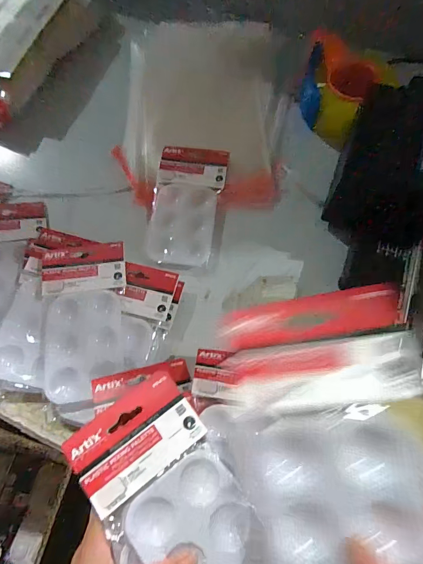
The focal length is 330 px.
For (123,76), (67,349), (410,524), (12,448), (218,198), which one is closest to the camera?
(410,524)

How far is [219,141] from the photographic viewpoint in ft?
1.662

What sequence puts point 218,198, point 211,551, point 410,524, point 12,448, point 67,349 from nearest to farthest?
point 410,524 < point 211,551 < point 67,349 < point 218,198 < point 12,448

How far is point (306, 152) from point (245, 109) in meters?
0.128

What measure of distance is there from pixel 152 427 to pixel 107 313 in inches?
6.35

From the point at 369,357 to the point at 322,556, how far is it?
0.113 metres

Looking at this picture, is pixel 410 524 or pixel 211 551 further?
pixel 211 551

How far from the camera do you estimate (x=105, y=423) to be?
27.3cm

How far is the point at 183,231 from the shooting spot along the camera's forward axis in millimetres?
449

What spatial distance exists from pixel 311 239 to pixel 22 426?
423 millimetres

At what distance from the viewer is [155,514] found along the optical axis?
25.5cm

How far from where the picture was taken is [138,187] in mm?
475

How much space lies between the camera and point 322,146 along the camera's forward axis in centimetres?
48.6

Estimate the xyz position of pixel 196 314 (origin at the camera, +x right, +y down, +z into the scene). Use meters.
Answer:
(-0.019, 0.041, 0.410)

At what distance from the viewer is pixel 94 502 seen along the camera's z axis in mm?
248

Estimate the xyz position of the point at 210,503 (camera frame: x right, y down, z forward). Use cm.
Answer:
(-0.1, 17.5, 25.7)

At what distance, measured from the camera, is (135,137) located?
1.671 ft

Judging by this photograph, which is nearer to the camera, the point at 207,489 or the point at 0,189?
the point at 207,489

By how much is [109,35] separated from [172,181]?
318mm

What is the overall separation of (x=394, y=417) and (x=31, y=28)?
76.7 centimetres

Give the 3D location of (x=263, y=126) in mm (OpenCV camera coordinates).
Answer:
(82, -247, 516)

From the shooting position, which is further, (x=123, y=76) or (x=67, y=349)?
(x=123, y=76)

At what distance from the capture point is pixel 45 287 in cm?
39.9
